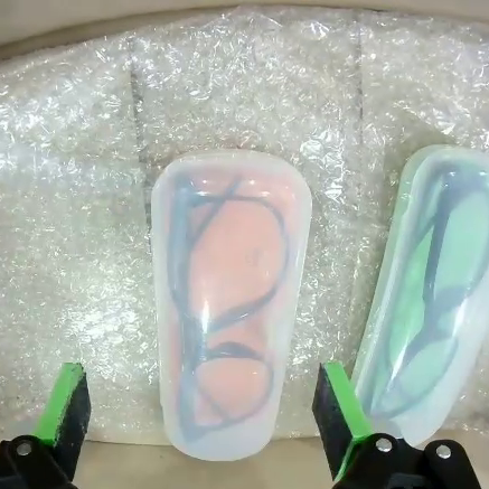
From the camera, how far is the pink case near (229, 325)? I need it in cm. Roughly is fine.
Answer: 18 centimetres.
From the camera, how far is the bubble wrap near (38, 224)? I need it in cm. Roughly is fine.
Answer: 18 centimetres.
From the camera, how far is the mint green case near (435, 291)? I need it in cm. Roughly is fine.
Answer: 16 centimetres.
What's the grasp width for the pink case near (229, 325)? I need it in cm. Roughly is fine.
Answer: About 7 centimetres, judging by the image.
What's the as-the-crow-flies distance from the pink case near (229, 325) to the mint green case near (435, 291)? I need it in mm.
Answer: The distance is about 96 millimetres.
